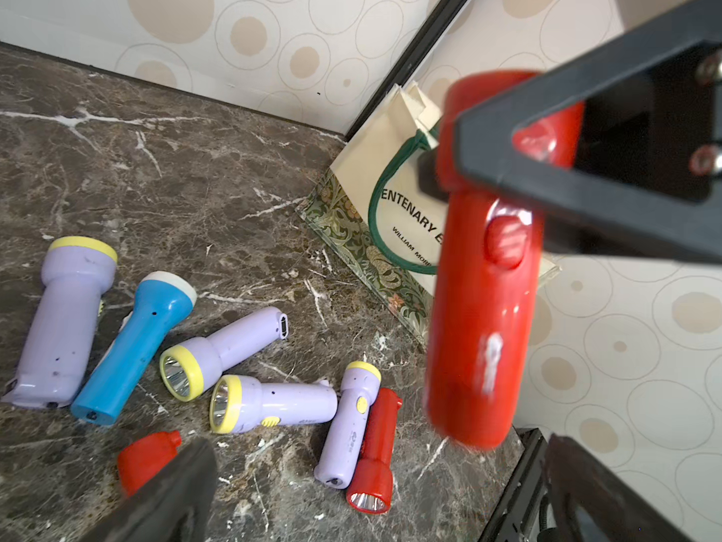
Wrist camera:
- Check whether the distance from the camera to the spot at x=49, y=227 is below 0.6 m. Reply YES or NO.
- YES.
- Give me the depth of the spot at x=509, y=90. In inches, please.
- The spot at x=509, y=90 sits about 3.3 in away.
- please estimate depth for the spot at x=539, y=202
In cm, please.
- Around 8.5 cm.
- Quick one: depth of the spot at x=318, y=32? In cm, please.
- Somewhere near 59.0 cm.
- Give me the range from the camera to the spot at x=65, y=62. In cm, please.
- I'd estimate 42.6 cm.
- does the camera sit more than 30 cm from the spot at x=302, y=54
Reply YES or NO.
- YES.
